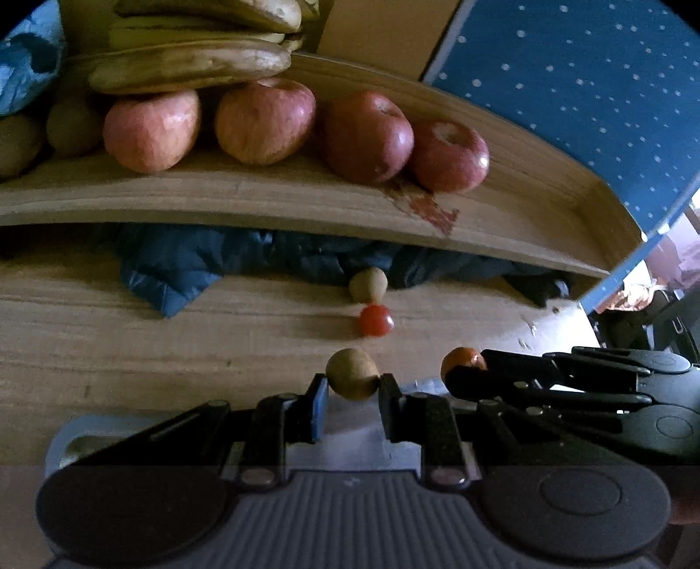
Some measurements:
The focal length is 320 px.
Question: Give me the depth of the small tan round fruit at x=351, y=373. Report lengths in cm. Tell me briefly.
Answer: Depth: 15.2 centimeters.

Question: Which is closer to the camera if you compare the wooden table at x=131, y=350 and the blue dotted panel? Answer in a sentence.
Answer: The wooden table is closer to the camera.

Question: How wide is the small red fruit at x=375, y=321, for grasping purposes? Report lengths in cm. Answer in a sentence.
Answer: My estimate is 2.4 centimeters.

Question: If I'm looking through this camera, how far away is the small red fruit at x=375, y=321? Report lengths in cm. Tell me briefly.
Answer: 23.0 centimeters.

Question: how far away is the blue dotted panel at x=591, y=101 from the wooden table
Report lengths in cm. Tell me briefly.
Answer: 47.6 centimeters or so.

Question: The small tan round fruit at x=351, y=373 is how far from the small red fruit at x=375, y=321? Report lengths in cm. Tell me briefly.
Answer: About 8.2 centimeters.

